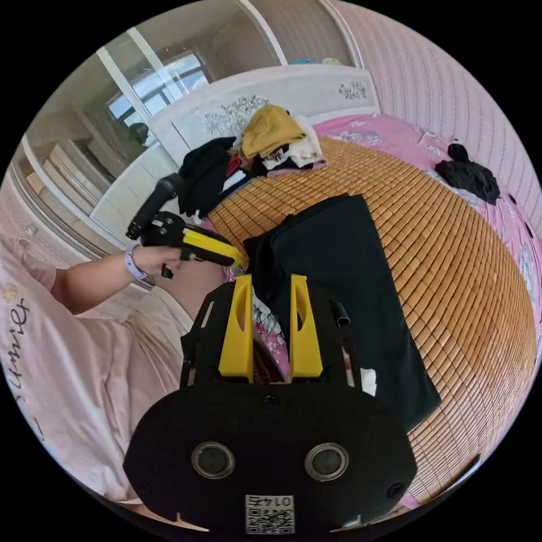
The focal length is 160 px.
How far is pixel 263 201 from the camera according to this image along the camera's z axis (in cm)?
52.2

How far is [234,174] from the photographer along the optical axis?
22.59 inches

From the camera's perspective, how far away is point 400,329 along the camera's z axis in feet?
0.72

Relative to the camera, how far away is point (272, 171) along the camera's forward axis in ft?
1.85

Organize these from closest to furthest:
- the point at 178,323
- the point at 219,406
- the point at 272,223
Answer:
the point at 219,406 < the point at 178,323 < the point at 272,223

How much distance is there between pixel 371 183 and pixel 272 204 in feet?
1.15

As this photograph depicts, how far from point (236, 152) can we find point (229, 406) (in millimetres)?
778

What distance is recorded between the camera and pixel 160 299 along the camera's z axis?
30.5 centimetres

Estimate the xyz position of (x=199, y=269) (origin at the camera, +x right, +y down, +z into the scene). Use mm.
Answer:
(-200, -21, 407)

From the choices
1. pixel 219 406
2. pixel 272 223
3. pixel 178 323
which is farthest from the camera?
pixel 272 223

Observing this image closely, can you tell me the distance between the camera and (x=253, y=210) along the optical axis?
517 mm

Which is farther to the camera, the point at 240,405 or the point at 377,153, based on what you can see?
the point at 377,153

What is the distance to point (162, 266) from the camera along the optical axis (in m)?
0.23

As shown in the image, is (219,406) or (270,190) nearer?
(219,406)

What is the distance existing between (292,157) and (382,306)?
56.1 centimetres

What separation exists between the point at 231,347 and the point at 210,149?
0.67m

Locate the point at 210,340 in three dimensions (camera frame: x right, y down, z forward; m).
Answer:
(-0.029, 0.031, 0.069)

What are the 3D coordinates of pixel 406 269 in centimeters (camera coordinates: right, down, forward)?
(29.8, -1.7, 27.3)

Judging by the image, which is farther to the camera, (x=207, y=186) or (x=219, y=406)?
(x=207, y=186)

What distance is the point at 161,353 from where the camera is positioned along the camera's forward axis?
0.23 meters

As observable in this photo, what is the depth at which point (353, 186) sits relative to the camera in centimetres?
43.0

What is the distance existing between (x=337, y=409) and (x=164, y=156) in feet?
3.73

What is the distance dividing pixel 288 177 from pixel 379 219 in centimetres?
38.7
